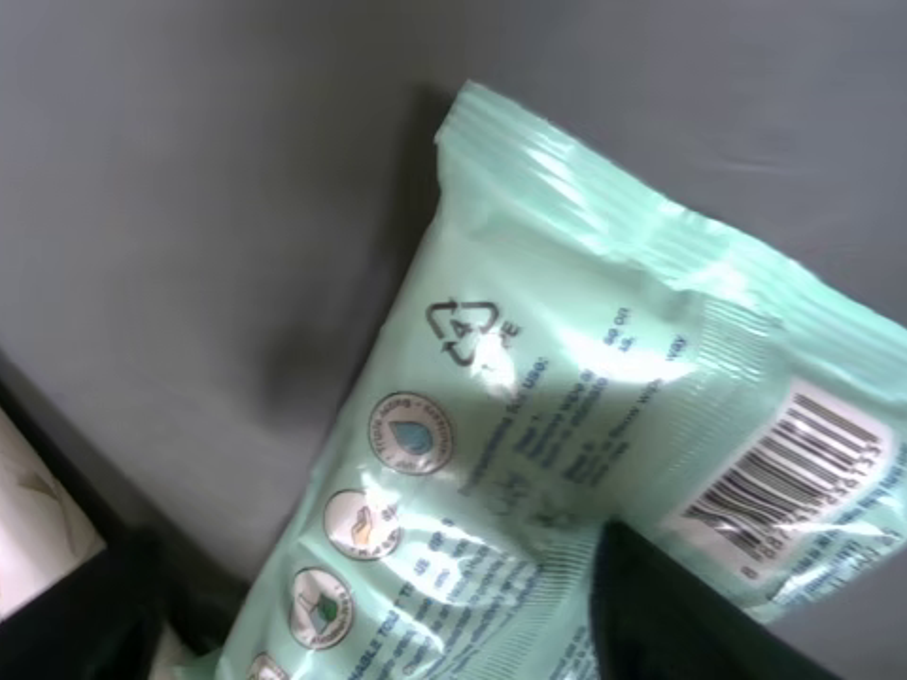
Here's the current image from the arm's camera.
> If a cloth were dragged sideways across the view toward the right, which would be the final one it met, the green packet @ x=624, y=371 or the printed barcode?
the printed barcode
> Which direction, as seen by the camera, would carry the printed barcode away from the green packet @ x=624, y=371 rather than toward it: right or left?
right
